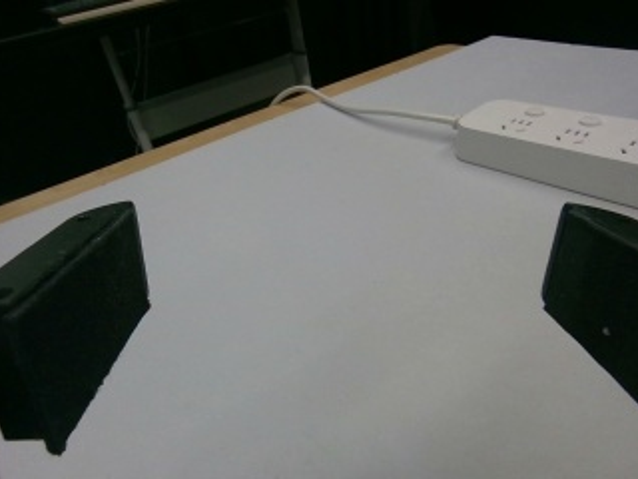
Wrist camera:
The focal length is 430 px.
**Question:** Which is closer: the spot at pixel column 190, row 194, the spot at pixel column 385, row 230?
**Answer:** The spot at pixel column 385, row 230 is closer.

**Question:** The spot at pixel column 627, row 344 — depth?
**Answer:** Roughly 8.0 centimeters from the viewpoint.

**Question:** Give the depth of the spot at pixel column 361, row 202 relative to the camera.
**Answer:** It's 34.5 centimeters away.

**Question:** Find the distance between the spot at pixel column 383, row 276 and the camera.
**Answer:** I'd say 27.1 centimeters.

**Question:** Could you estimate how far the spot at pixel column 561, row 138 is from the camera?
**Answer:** Roughly 31.7 centimeters from the viewpoint.

